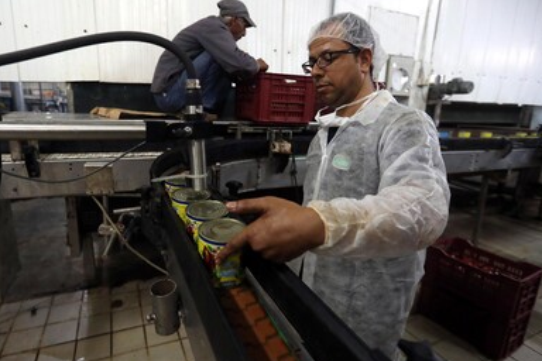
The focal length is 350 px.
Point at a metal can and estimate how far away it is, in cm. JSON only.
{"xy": [215, 244], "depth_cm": 59.1}
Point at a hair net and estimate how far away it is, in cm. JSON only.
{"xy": [352, 35], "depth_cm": 90.0}
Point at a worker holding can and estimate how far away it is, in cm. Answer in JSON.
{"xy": [357, 191], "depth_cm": 89.5}
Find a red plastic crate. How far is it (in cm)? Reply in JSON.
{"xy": [479, 295], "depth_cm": 150.0}
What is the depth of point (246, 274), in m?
0.627
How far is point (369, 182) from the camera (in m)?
0.878
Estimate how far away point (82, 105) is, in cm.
204.1
